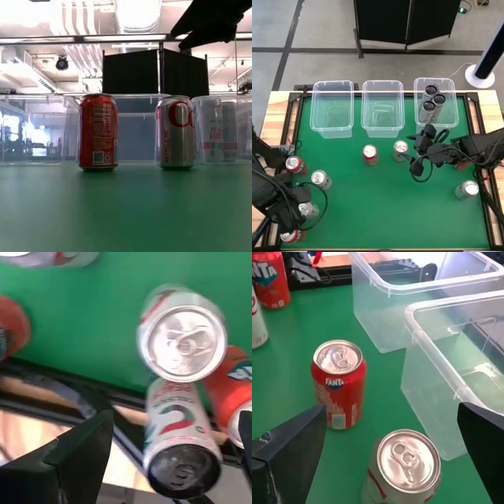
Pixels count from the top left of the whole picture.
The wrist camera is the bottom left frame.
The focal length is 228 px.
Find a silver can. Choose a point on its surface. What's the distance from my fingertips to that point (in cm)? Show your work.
Where the fingertips would meet: at (177, 419), depth ≈ 11.0 cm
Silver can: at (180, 332), depth ≈ 15.1 cm
Ahead = object depth - fingertip depth = 15.1 - 11.0 = 4.1 cm
Right of the fingertips ≈ 0.6 cm
Down from the fingertips ≈ -5.1 cm
Straight-line distance = sqrt(ahead^2 + right^2 + down^2) = sqrt(4.1^2 + 0.6^2 + (-5.1)^2) = 6.6 cm
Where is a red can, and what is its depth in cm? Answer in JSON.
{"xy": [249, 392], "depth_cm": 18.0}
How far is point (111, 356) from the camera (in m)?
0.287
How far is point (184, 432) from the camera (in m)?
0.161
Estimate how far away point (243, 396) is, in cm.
18.0
